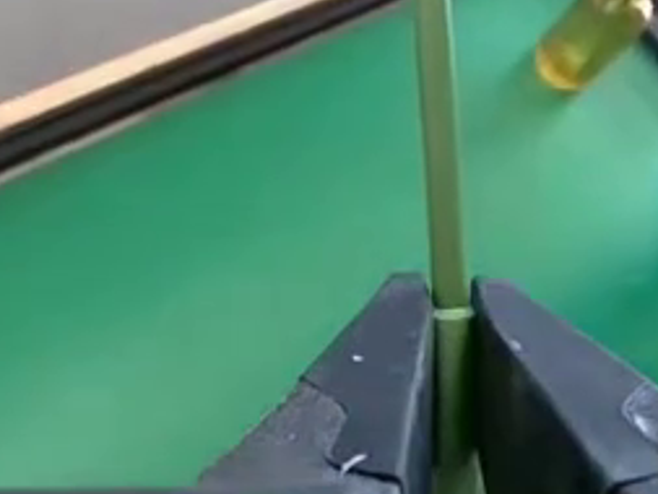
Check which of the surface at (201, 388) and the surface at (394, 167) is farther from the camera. surface at (394, 167)
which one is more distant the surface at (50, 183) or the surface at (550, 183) surface at (550, 183)
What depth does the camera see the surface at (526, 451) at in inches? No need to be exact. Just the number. 3
